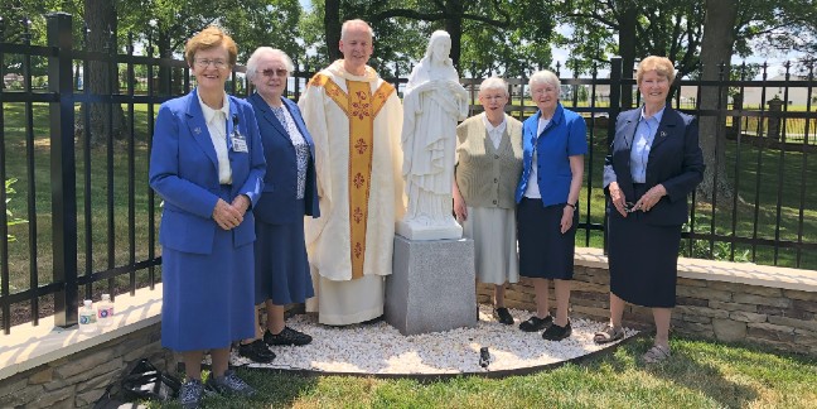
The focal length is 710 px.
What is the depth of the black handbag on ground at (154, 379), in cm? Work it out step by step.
Opposite edges: (122, 382), (180, 382)
Real size ≈ 31.7 cm
Size in the image = 180 − 122 = 58 px
Distance from the camera = focal length × real size ÷ size in the image = 710 × 31.7 ÷ 58 = 388.1 cm
